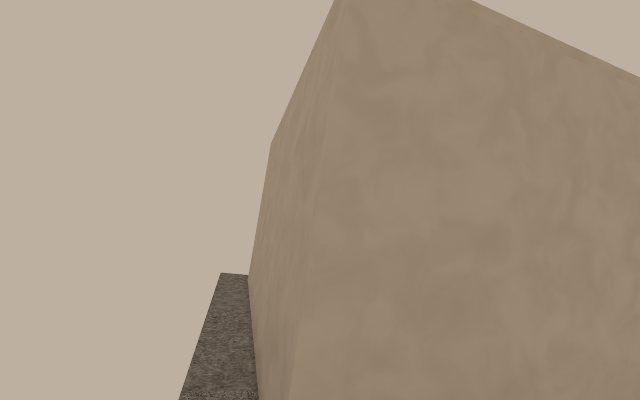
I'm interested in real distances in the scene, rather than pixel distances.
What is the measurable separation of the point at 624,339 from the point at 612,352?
0.145 m

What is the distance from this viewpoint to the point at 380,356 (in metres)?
1.321

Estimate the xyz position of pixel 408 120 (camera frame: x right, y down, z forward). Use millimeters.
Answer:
(464, -417, 1418)

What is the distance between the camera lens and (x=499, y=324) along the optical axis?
60.40 inches

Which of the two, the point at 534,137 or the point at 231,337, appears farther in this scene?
the point at 231,337

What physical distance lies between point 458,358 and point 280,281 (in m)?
1.129

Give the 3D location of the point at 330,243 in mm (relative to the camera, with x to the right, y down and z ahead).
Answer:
(49, 205, 1272)

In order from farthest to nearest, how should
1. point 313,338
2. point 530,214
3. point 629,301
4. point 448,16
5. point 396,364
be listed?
point 629,301 → point 530,214 → point 448,16 → point 396,364 → point 313,338

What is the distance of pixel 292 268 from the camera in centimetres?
155.9

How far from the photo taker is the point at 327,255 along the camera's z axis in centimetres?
126.5

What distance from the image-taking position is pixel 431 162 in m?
1.448

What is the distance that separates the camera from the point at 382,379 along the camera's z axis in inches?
51.94

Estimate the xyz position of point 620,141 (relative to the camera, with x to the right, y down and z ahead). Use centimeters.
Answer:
(210.9, -41.1, 189.7)

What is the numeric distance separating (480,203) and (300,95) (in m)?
1.722

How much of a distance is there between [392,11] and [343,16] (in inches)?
10.25

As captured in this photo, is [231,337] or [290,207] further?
[231,337]

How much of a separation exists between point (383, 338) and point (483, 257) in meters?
0.731

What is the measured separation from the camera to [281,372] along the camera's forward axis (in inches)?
54.91

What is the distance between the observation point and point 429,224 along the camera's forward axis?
1429 millimetres

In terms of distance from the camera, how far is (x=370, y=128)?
135.4 centimetres

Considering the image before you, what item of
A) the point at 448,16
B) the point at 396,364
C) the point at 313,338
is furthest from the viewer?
the point at 448,16

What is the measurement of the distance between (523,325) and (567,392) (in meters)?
0.561
